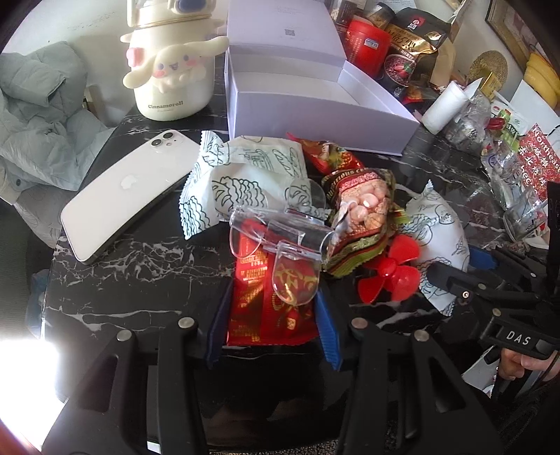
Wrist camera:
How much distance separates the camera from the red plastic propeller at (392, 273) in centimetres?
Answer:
12.3 centimetres
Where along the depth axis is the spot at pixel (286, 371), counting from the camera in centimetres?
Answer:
10.8 centimetres
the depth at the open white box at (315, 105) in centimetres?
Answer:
17.0 centimetres
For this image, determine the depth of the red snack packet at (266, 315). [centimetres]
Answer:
10.0 centimetres
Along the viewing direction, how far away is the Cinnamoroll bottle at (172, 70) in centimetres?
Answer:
13.6 centimetres
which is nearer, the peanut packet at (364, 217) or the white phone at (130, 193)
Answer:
the peanut packet
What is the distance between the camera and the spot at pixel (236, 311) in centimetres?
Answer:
10.0 centimetres
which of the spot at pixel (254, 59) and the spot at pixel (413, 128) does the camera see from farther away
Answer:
the spot at pixel (254, 59)
